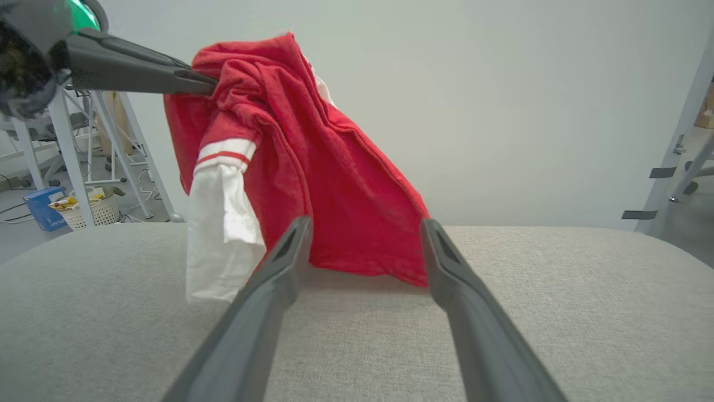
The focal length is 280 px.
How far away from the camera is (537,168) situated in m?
0.546

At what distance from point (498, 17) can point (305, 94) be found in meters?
0.434

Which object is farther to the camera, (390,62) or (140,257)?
(390,62)

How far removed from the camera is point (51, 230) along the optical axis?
1.355 metres

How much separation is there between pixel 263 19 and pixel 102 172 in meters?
2.546

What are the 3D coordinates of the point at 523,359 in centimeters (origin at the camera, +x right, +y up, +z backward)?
(3.5, -3.3, -5.6)

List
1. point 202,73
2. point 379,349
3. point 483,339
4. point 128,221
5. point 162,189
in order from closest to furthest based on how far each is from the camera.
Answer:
point 483,339, point 202,73, point 379,349, point 162,189, point 128,221

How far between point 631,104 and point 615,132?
0.170 ft

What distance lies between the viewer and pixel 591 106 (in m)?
0.480

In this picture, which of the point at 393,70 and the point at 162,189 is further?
the point at 162,189

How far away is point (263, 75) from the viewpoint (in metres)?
0.195

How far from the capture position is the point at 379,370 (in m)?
0.215

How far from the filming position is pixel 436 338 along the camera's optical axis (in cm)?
23.7

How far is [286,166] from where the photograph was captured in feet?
0.709

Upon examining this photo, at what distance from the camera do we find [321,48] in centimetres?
52.4

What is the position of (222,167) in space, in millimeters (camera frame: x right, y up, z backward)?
(-88, 21, -179)

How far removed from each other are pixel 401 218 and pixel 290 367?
0.154 meters

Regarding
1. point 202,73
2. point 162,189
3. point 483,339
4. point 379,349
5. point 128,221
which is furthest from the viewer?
point 128,221

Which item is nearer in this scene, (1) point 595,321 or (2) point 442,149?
(1) point 595,321

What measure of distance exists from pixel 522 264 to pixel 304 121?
295 millimetres

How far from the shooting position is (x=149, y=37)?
1.908ft

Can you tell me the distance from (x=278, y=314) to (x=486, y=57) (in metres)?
0.553

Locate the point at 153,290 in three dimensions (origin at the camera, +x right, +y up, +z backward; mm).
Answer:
(-241, -107, -320)
